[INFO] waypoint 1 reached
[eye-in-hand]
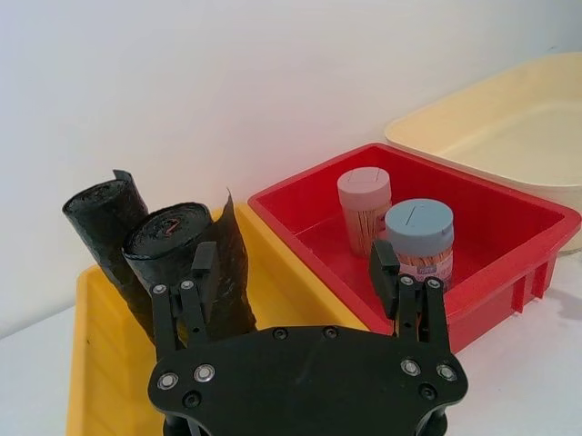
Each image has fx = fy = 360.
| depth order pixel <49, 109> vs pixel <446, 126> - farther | pixel <446, 126> |
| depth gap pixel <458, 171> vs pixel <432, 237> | 9.4 centimeters |
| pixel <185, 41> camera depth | 36.2 centimeters |
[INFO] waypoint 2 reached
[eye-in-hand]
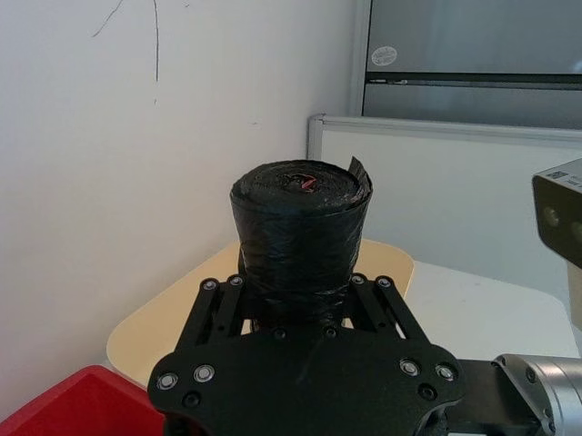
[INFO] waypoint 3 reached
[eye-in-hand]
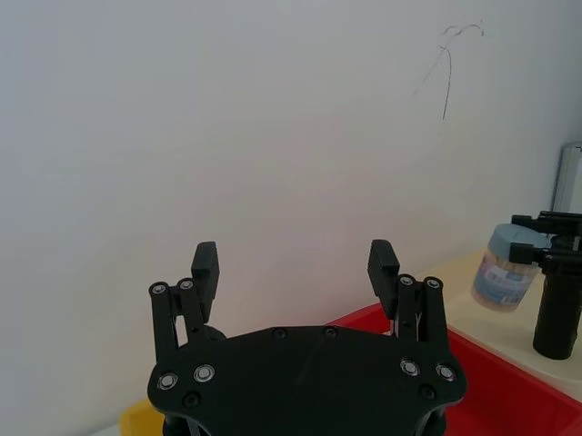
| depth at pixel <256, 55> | 38.5 centimeters |
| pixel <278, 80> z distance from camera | 40.5 centimeters |
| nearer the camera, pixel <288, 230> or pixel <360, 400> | pixel <360, 400> |
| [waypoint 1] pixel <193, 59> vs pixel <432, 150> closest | pixel <193, 59> |
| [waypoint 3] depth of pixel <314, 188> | 46.7 centimeters |
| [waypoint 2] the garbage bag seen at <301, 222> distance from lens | 11.4 centimeters |
